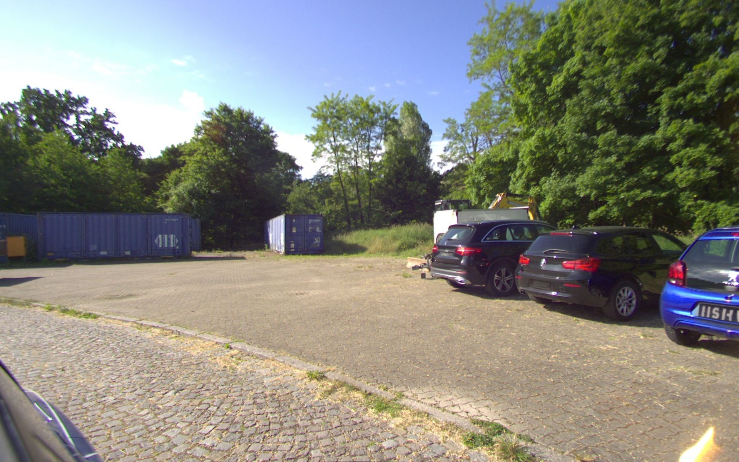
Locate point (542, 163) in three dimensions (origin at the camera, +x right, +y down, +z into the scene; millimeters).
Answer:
(11139, -4036, 23985)

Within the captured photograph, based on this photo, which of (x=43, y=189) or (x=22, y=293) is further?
(x=43, y=189)

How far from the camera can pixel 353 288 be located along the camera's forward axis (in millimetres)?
9893

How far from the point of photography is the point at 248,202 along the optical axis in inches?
1491

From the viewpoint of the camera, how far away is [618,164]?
17101 mm

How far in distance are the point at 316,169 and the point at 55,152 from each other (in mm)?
26916

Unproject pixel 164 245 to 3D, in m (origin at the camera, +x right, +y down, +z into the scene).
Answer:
(-11.40, 0.85, 21.96)

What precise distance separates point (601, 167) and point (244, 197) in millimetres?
32423

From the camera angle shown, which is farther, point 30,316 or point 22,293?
point 22,293

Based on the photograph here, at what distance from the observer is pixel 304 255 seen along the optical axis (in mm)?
22447

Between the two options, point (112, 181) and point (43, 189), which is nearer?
point (43, 189)

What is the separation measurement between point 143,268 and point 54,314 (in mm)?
9675

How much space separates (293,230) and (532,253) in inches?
753

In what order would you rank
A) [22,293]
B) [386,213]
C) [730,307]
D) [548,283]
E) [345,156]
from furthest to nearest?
1. [345,156]
2. [386,213]
3. [22,293]
4. [548,283]
5. [730,307]

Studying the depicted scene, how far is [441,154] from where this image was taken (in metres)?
35.3

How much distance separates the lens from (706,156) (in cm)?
1521

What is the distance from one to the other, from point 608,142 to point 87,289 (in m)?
21.1

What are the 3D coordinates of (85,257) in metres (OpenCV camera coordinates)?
(-15.00, 1.47, 20.69)

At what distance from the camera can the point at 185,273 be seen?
14.3m

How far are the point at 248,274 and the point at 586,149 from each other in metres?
17.1

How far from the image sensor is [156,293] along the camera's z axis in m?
9.90

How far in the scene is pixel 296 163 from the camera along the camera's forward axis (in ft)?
213

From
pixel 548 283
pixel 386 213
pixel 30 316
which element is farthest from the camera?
pixel 386 213
